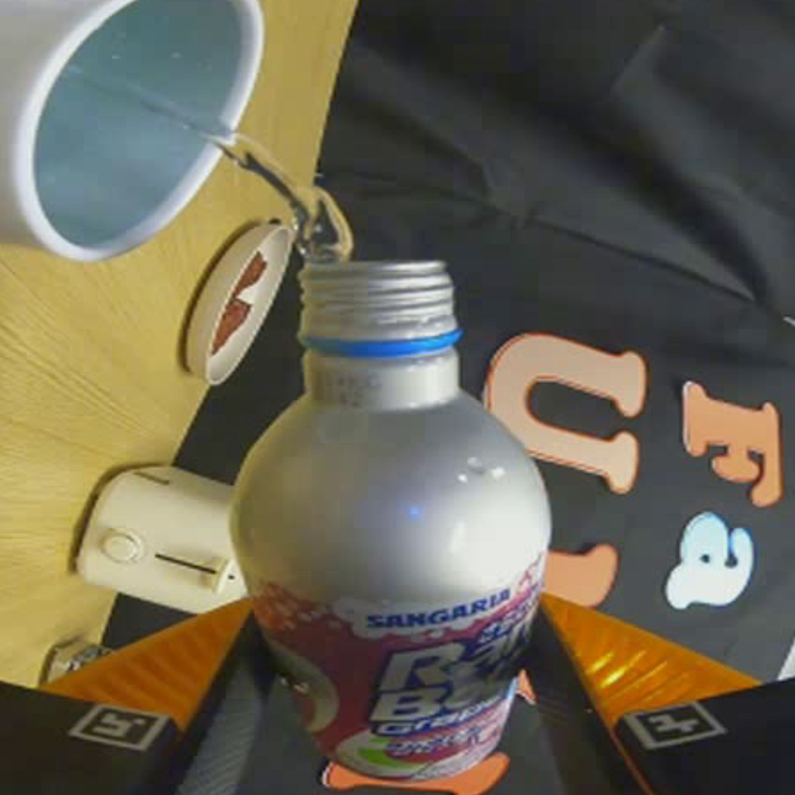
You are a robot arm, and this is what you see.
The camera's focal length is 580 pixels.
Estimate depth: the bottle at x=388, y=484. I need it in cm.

9.3

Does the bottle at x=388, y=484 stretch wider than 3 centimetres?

Yes.

